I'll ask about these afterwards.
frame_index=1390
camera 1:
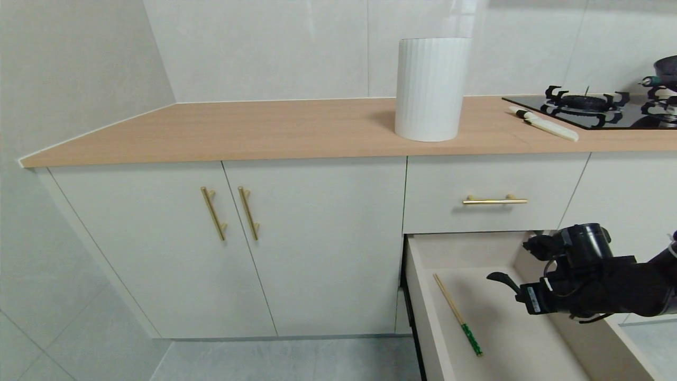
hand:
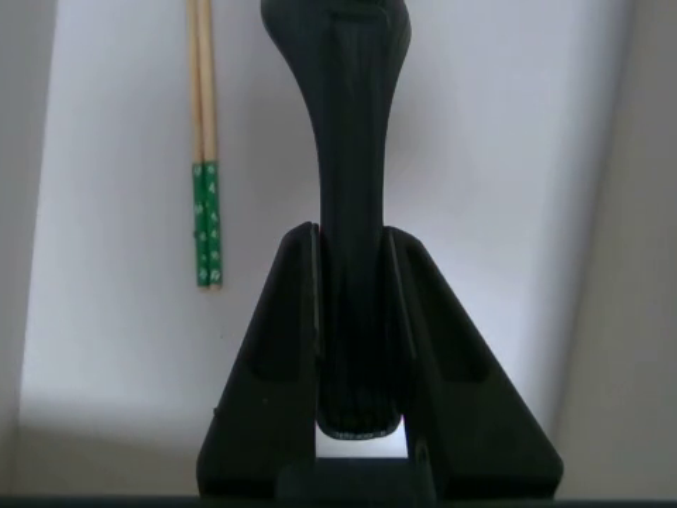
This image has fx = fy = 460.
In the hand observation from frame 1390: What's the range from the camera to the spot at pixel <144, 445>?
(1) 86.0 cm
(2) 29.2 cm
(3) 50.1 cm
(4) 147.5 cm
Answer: 2
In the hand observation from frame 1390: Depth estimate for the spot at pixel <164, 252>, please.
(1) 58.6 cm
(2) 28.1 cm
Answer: 2
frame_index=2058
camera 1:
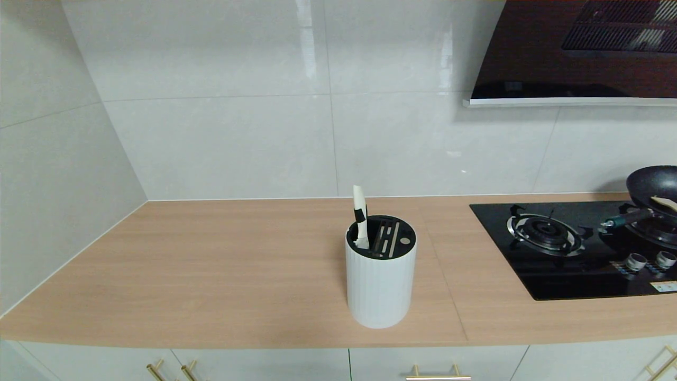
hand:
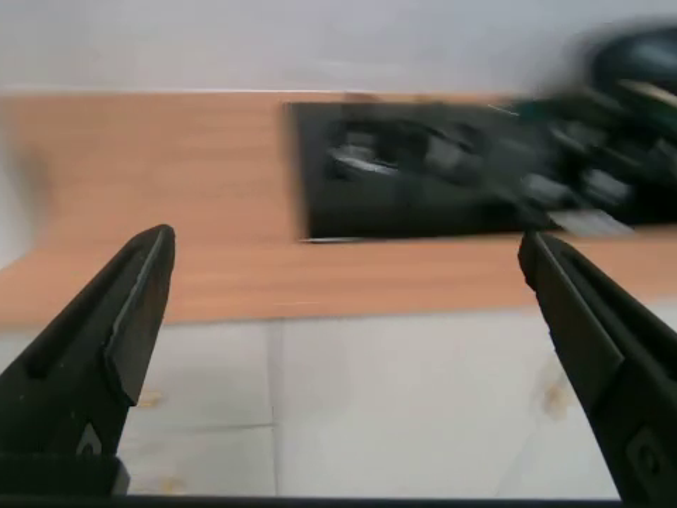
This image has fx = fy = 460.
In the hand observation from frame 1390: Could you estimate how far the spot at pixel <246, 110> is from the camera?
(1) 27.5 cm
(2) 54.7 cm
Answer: 1
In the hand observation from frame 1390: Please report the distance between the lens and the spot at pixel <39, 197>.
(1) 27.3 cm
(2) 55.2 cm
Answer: 1
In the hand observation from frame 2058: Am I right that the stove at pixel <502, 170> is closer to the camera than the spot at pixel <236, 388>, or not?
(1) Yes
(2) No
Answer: 2
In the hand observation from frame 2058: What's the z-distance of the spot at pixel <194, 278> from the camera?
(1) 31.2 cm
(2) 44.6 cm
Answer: 2
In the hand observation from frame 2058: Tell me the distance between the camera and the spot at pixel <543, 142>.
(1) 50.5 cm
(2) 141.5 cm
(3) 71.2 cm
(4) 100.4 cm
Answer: 3
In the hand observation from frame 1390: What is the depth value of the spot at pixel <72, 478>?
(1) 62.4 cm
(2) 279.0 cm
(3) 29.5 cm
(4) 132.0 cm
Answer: 3
